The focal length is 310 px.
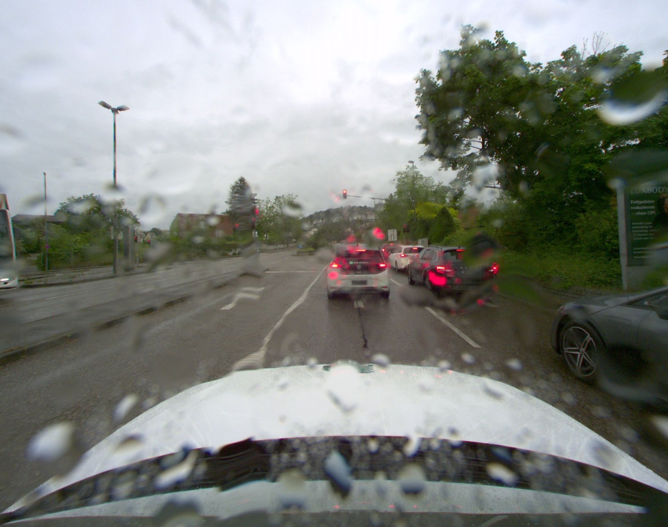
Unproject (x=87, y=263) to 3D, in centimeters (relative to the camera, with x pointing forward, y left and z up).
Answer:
(3643, 2781, 11)

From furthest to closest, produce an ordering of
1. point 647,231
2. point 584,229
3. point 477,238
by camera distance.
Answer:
point 477,238 > point 584,229 > point 647,231

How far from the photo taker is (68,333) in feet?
17.8

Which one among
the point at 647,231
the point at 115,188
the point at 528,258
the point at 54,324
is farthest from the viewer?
the point at 115,188

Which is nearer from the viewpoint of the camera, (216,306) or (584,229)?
(216,306)

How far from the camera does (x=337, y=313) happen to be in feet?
27.7

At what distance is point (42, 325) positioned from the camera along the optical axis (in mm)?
5910

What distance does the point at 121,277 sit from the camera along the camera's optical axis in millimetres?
17933

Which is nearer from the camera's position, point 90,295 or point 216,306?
point 216,306

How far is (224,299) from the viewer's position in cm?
901

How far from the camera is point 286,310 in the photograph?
293 inches

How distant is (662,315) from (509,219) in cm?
1171

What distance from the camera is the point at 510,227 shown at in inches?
504

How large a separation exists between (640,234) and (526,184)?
670 cm

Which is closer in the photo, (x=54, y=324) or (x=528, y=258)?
(x=54, y=324)

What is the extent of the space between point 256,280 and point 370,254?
6.93 metres

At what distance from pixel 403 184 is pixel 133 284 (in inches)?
1927

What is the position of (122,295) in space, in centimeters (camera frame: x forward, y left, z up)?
(1043, 682, -101)

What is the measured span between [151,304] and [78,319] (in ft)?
5.25

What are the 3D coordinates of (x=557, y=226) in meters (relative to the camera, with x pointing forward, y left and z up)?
(10.62, -7.80, 1.27)

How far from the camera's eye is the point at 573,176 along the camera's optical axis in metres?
9.39

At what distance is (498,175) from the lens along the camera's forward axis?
1468 centimetres

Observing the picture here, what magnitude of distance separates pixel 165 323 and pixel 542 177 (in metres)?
14.8
